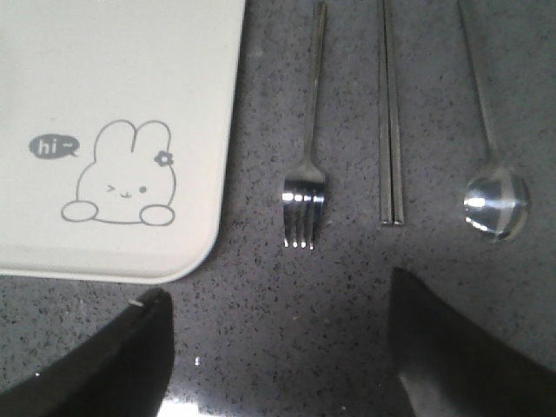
the fork at (307,192) offset left or right of the jaws (metres; positive means left): -0.015
TCP line-up move for the tray at (130,104) (metres; use signs: + is left and up): [+0.099, +0.029]
end effector lateral offset to the spoon at (495,201) (metres; count left as positive): -0.124
